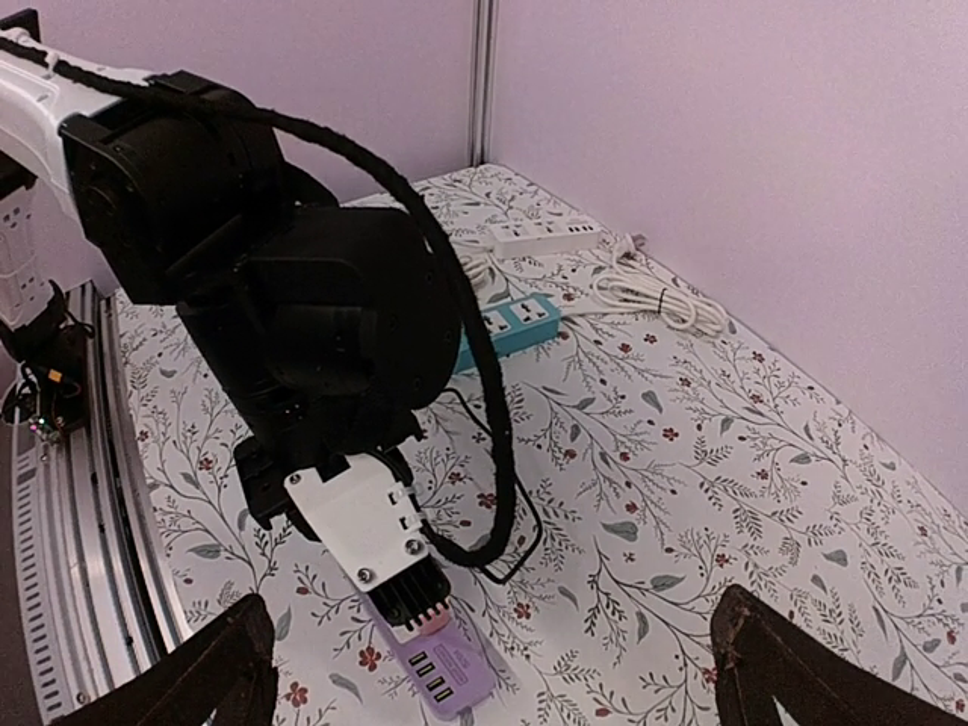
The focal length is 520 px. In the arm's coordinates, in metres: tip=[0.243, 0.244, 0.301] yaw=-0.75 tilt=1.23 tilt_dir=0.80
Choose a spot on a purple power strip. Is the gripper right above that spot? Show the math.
Purple power strip: pixel (445, 666)
Where the gripper would land: below the picture
Offset right in the picture ~ -0.020 m
Offset up in the picture ~ 0.046 m
Picture right, in the arm's axes = (cos(yaw), sin(yaw)) = (cos(-0.75), sin(-0.75)) = (0.732, -0.682)
Picture up, in the arm's axes = (-sin(yaw), cos(yaw)) = (0.682, 0.732)
Move = offset right * picture right + offset up * picture up = -0.020 * (0.732, -0.682) + 0.046 * (0.682, 0.732) = (0.017, 0.047) m
Goal = tip + move = (0.243, 0.244) + (0.017, 0.047) = (0.260, 0.291) m
Distance to move = sqrt(0.017**2 + 0.047**2) = 0.050 m
Lined up (within 0.02 m)? 0.050 >= 0.02, so no
